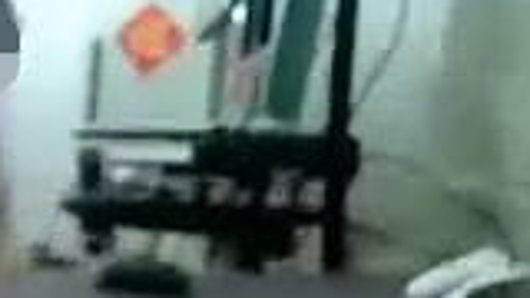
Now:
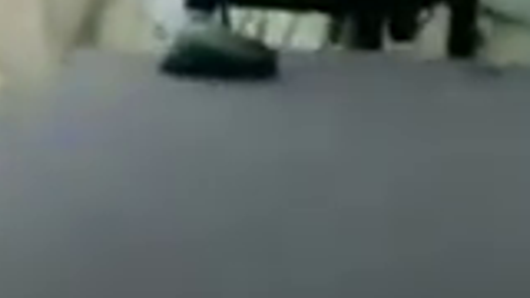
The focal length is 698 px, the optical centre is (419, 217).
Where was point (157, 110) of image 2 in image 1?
out of view
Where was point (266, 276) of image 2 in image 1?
out of view
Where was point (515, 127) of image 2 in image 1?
out of view
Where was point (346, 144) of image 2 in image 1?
out of view
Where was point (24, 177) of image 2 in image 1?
out of view
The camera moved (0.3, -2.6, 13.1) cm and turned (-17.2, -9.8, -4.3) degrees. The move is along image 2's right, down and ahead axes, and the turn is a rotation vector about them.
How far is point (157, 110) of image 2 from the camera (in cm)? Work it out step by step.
Same point in image 1: out of view, so can't triangulate
Estimated depth ~ 41.3 cm
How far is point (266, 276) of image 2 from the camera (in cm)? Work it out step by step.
Same point in image 1: out of view, so can't triangulate
Estimated depth ~ 23.0 cm
